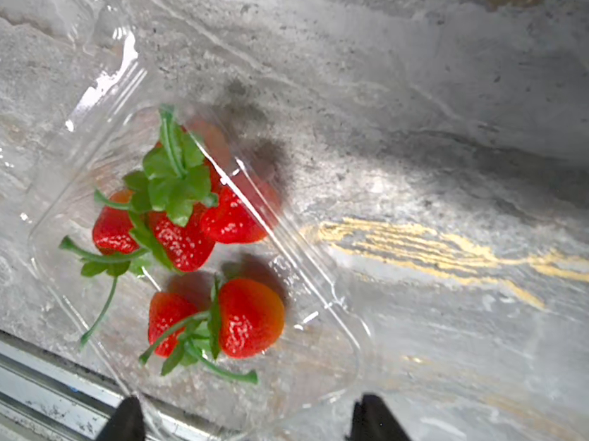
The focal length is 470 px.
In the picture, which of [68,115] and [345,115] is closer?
[345,115]

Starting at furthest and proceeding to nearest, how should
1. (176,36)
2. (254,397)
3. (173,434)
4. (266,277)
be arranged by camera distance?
(173,434)
(254,397)
(266,277)
(176,36)

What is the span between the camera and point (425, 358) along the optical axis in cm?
16.7

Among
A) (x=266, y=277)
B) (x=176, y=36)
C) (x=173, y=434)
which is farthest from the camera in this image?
(x=173, y=434)

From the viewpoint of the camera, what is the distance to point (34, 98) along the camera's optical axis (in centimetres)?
18.4

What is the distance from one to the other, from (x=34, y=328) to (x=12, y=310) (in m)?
0.02

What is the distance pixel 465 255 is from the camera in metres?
0.15

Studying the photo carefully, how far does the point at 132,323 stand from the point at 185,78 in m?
0.11

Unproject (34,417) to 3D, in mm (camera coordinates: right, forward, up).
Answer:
(-153, 281, -106)

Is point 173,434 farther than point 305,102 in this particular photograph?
Yes

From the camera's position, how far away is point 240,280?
173 mm

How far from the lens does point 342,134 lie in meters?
0.14

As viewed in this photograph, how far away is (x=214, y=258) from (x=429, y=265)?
78 mm

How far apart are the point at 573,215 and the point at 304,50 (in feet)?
0.28

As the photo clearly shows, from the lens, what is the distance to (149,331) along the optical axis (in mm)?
197

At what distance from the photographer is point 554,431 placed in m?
0.16

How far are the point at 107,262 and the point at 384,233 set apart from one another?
100mm

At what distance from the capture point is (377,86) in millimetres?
135

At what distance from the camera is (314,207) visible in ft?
0.52

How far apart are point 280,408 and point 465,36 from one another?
0.15 m

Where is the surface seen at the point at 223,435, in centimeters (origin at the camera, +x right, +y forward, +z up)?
(-3.3, 22.1, -8.7)

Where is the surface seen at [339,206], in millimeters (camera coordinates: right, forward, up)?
(14, 155, 5)

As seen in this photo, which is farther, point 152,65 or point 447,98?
point 152,65
